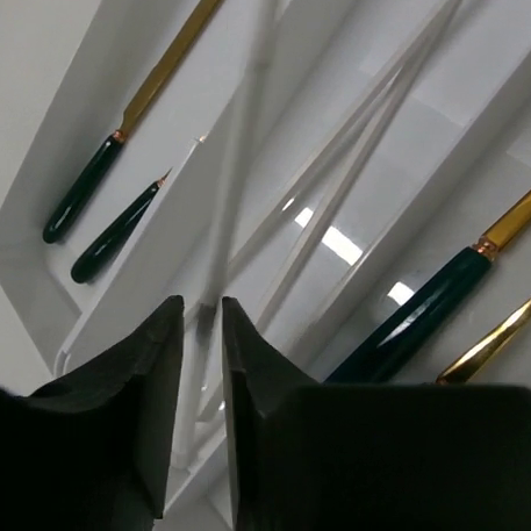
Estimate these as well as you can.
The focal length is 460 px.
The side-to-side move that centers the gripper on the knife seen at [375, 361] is 2.4 in right.
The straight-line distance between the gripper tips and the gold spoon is 3.6 in.
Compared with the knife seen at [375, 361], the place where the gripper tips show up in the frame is higher.
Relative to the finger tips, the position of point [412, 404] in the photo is lower.
